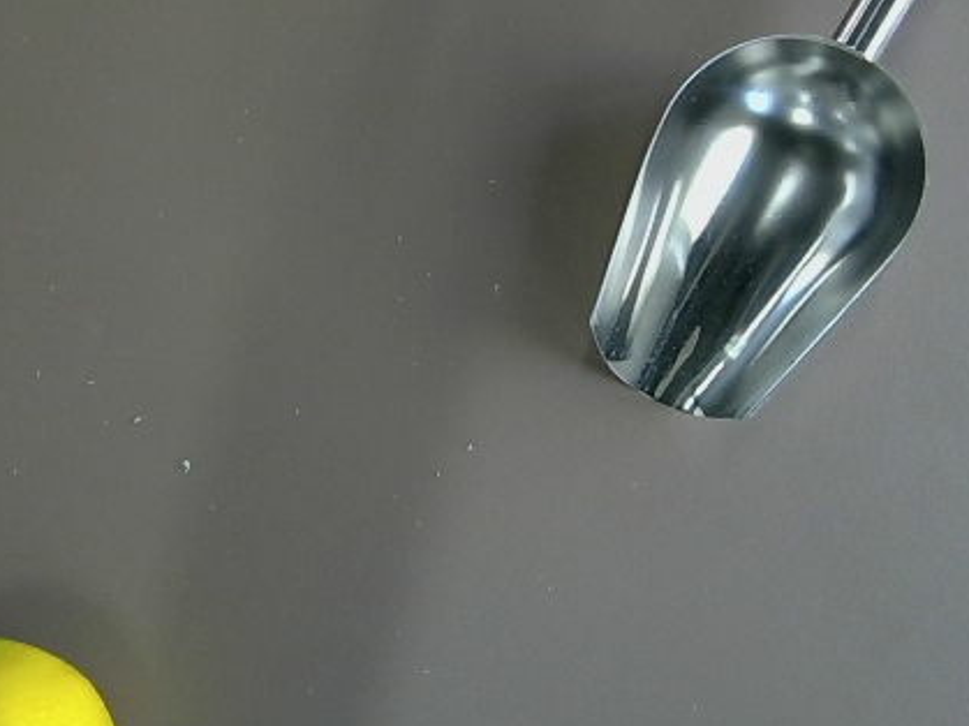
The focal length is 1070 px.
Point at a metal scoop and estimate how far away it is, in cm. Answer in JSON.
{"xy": [778, 188], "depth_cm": 40.7}
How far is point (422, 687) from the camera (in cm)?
41.6
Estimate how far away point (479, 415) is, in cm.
42.6
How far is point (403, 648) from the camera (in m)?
0.418
